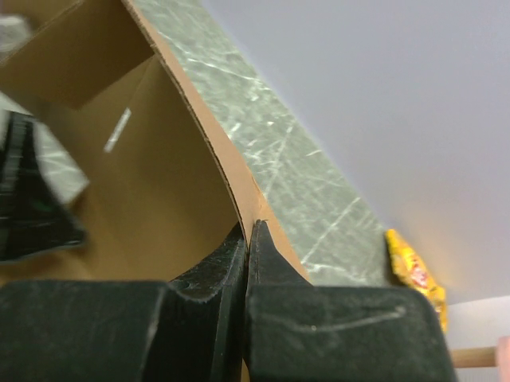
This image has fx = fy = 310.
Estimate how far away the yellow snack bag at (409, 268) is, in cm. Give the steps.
Actual span ≈ 22.3 cm
Opposite edges: (386, 240), (446, 312)
Apparent span = √((446 − 386)² + (312 − 240)²) = 94 px
Distance = focal length × actual span / apparent span = 310 × 22.3 / 94 = 73.5 cm
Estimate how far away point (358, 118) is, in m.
0.663
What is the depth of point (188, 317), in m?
0.044
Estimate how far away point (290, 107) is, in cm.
70.5
